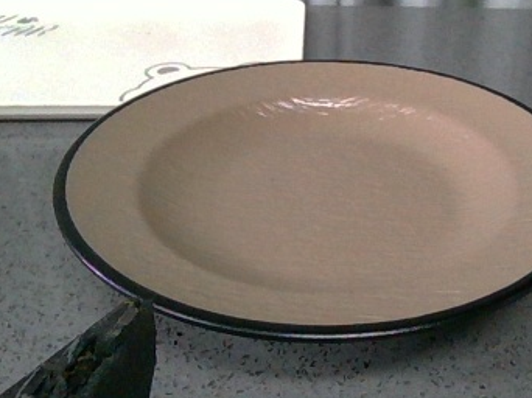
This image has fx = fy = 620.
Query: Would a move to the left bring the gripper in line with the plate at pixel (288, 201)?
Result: yep
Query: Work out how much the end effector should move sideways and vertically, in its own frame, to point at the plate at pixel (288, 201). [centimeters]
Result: left 3.5 centimeters, down 9.2 centimeters
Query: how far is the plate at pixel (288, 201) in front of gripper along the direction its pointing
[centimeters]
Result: 18.2 centimeters
